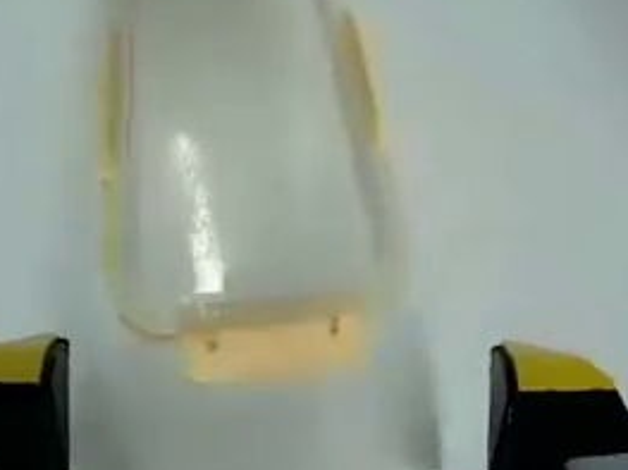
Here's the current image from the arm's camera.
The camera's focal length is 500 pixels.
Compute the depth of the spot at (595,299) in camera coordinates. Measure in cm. Around 21.0cm
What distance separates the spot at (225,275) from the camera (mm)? Around 182mm
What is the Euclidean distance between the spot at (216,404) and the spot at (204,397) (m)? Around 0.005m
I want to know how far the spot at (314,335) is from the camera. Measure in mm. Around 181mm
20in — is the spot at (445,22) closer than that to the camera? Yep
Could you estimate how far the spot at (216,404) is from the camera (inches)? Around 6.6in
